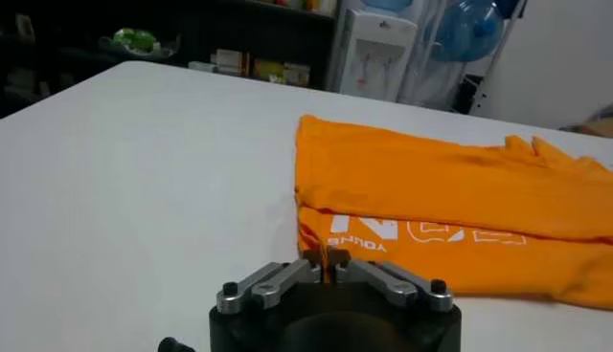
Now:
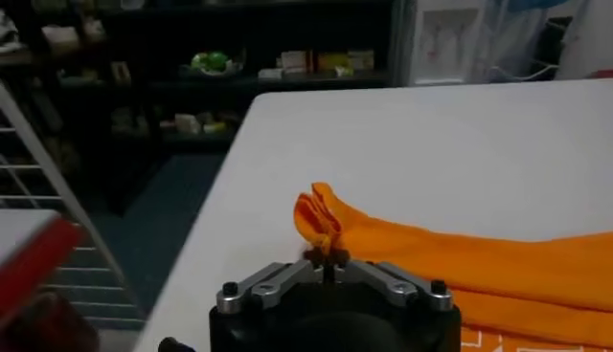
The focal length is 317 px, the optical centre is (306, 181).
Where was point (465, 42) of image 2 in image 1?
[392, 76]
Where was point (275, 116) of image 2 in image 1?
[131, 81]
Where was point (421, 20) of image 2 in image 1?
[354, 46]
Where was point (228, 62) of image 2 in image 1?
[155, 45]
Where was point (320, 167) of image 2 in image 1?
[139, 135]
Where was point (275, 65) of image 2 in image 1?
[208, 61]
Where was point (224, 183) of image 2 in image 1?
[2, 130]
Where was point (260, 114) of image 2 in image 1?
[115, 77]
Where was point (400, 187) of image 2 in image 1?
[215, 168]
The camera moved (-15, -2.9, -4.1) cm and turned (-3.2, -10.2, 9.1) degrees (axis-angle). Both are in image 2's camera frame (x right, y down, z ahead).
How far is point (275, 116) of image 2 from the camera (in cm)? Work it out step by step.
In image 1: (131, 81)
Lens distortion: small
With the camera's turn undone = (131, 81) rotated by (3.2, 10.2, -9.1) degrees = (183, 93)
Parallax in x = 183 - 275 = -92 px
Pixels from centre = 183 - 306 = -123 px
Depth = (focal length * move right - pixels from centre * move ahead) / parallax = (317 * (-15) - (-123) * (-4.1)) / (-92) = (-4755 - 504.3) / (-92) = -5259.3 / (-92) = 57.2 cm
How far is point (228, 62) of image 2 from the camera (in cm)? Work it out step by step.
In image 1: (155, 45)
Lens distortion: small
With the camera's turn undone = (155, 45) rotated by (3.2, 10.2, -9.1) degrees = (197, 54)
Parallax in x = 197 - 228 = -31 px
Pixels from centre = 197 - 306 = -109 px
Depth = (focal length * move right - pixels from centre * move ahead) / parallax = (317 * (-15) - (-109) * (-4.1)) / (-31) = (-4755 - 446.9) / (-31) = -5201.9 / (-31) = 167.8 cm
